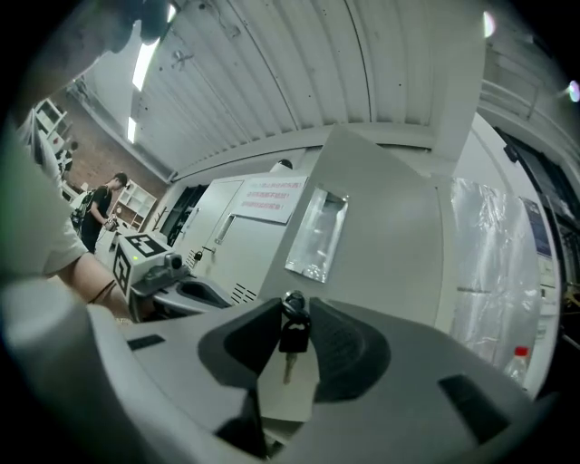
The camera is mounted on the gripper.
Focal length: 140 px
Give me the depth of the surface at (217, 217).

Around 17.5in.

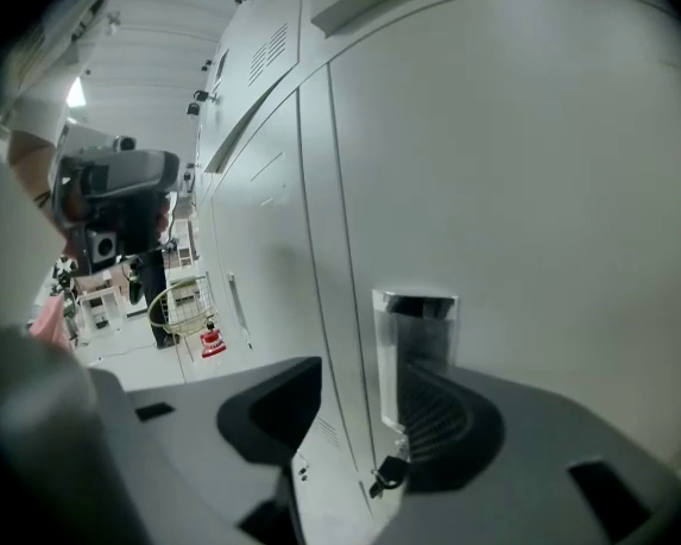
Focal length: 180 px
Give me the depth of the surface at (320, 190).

Around 4.0in.

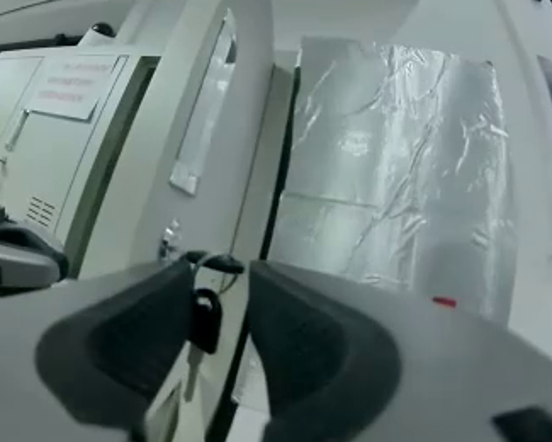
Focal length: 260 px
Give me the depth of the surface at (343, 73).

Around 16.7in.

